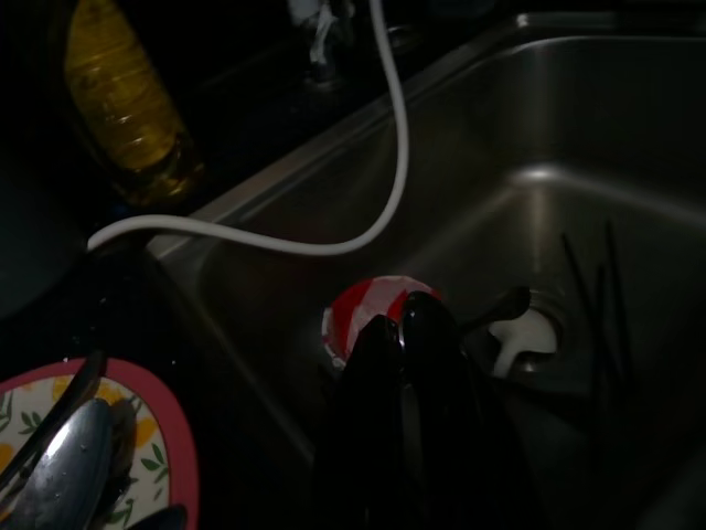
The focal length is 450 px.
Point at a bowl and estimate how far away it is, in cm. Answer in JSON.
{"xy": [359, 315], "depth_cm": 48.9}
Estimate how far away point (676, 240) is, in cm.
50.6
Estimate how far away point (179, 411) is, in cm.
20.9
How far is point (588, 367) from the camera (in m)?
0.45
